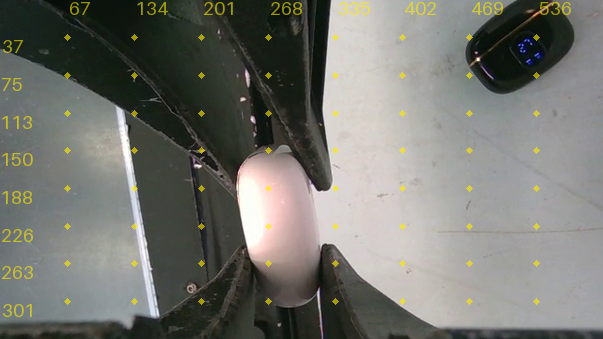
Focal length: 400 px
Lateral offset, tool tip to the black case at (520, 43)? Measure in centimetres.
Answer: 13.2 cm right
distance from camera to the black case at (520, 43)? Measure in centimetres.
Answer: 22.6 cm
